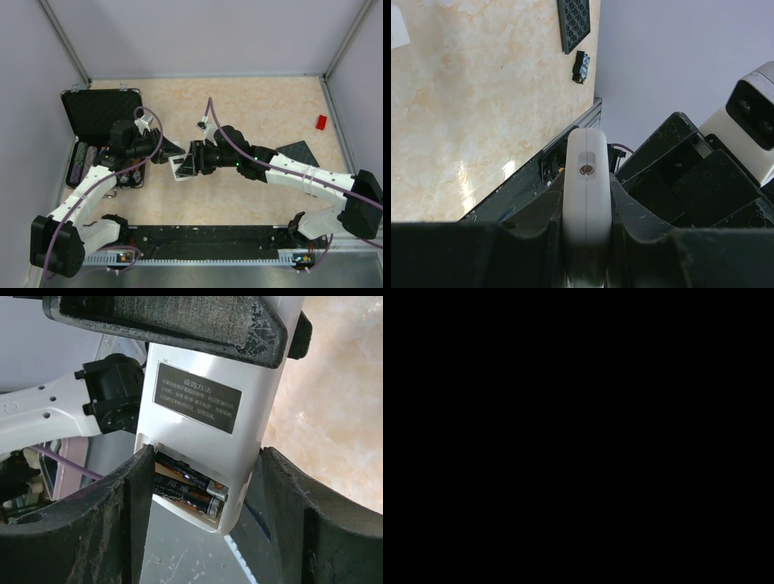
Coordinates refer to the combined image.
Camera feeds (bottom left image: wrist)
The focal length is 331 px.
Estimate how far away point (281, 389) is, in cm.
36.5
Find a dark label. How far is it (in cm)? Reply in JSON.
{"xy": [198, 397], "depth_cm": 12.3}
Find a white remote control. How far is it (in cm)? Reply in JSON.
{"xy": [188, 440], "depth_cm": 13.1}
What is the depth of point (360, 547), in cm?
5.2
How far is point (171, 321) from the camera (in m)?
0.112
